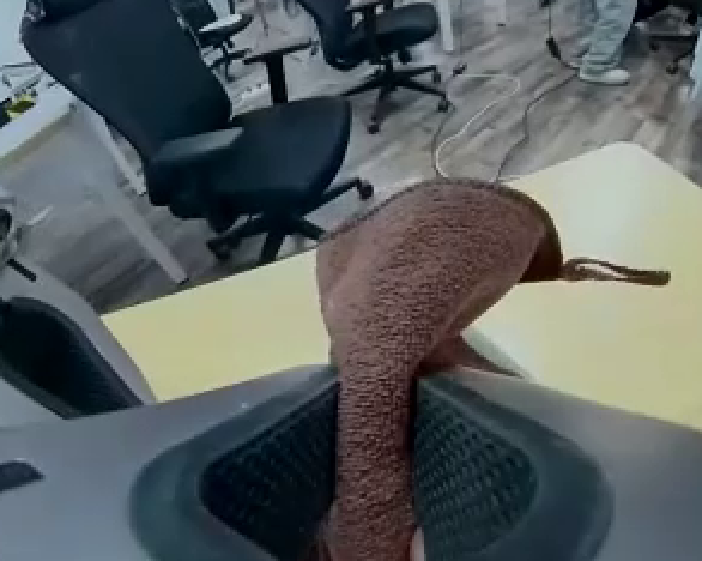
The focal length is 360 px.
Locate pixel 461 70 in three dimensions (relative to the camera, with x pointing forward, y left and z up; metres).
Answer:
(1.891, -0.678, 1.265)

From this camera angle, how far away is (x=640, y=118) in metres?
1.248

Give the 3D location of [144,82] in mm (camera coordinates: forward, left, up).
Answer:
(849, 600, 522)

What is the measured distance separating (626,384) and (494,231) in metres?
0.157

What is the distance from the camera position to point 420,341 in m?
0.096

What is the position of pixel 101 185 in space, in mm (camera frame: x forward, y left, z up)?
(1053, 830, 268)

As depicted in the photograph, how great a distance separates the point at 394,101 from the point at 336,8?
24.00 inches

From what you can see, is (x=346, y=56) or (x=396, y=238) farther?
(x=346, y=56)

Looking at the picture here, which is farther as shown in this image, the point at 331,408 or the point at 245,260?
the point at 245,260

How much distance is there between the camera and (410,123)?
5.462 feet

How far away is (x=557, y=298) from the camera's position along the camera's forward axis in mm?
219

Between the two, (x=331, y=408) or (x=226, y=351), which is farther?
(x=226, y=351)

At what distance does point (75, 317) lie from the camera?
157mm

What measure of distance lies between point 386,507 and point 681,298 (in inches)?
8.74

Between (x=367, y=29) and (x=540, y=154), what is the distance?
93.0cm

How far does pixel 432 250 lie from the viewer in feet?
0.323

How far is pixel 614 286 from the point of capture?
208 mm

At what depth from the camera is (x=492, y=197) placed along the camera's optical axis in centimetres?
9.9

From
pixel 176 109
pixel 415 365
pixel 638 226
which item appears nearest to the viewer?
pixel 415 365

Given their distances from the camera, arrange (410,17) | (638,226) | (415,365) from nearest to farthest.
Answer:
1. (415,365)
2. (638,226)
3. (410,17)

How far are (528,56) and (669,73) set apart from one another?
2.912 ft

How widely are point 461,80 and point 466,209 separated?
7.040ft

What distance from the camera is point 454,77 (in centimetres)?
186.1
